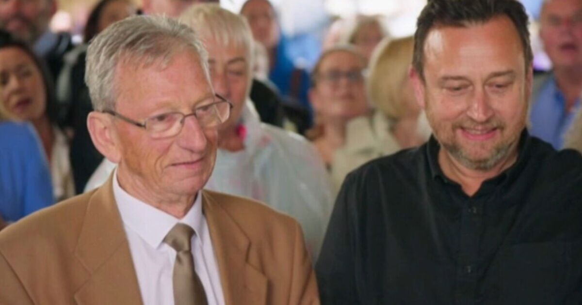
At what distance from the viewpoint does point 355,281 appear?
3.67 meters

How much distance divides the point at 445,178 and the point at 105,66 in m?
1.11

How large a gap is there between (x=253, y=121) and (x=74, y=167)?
3.96ft

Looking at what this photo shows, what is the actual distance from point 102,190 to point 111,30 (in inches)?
17.3

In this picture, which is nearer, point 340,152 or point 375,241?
point 375,241

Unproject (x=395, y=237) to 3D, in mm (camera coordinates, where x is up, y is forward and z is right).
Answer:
(-248, 3662, 305)

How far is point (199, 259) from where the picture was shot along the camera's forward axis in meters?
3.30

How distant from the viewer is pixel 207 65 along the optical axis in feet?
10.6

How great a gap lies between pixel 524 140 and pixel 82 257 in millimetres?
1361

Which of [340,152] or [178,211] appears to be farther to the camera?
[340,152]

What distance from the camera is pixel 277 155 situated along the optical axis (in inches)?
192

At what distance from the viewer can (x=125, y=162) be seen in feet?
10.6

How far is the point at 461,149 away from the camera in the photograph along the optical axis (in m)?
3.60

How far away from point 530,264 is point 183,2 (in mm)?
2581

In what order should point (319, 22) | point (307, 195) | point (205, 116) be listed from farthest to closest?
point (319, 22) > point (307, 195) > point (205, 116)

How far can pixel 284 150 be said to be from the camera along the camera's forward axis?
490 centimetres

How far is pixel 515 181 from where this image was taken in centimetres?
363

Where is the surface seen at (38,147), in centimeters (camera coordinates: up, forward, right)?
(2, 539, -109)

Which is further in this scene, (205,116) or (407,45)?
(407,45)

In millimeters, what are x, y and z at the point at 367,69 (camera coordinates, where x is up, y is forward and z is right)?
(436, 6578, 403)

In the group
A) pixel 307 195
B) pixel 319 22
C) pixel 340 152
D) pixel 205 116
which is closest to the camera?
pixel 205 116

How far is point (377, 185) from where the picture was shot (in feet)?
12.4

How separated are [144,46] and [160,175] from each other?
1.07ft
